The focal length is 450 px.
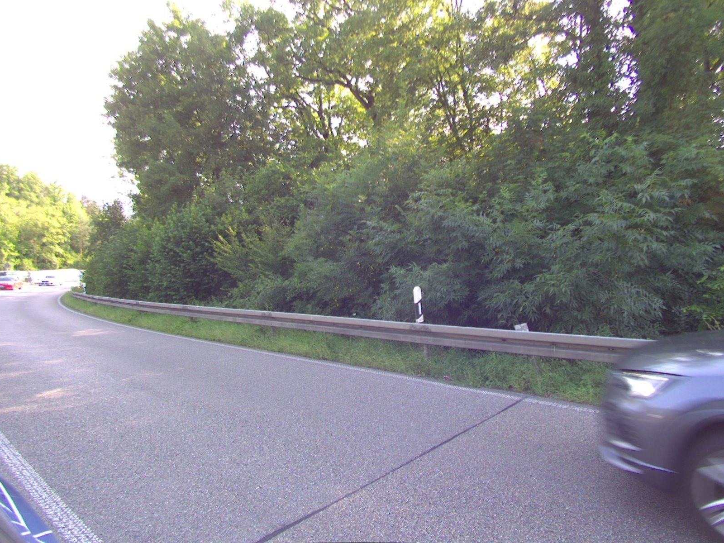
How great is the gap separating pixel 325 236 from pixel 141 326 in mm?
6991

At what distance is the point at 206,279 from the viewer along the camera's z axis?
56.1 ft

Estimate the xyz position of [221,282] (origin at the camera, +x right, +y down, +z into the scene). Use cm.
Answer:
(-542, 42, 1744)

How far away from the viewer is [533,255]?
24.0 ft

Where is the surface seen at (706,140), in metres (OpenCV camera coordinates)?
(5.88, -2.18, 7.68)

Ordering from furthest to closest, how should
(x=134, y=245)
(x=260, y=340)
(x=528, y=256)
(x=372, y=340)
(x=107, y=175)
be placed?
(x=107, y=175)
(x=134, y=245)
(x=260, y=340)
(x=372, y=340)
(x=528, y=256)

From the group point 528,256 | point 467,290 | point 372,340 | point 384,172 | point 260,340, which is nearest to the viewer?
point 528,256

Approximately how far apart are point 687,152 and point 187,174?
25054mm

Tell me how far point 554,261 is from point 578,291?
67 cm

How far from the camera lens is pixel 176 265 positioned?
17.7 metres

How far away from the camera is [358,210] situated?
11.1m

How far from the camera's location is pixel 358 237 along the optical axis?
10949mm

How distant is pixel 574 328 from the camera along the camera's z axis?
6502 mm

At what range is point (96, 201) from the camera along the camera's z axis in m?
30.9

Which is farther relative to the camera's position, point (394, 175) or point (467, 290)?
point (394, 175)

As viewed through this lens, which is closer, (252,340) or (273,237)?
(252,340)

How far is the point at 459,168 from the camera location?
10.1 metres

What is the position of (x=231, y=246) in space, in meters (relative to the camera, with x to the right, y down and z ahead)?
(-4.58, -0.87, 15.95)

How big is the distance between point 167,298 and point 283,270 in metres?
6.58

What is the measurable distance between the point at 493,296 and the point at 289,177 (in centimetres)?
1655

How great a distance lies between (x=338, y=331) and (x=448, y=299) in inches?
83.5

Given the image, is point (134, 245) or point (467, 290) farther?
point (134, 245)

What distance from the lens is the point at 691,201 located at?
26.5 feet
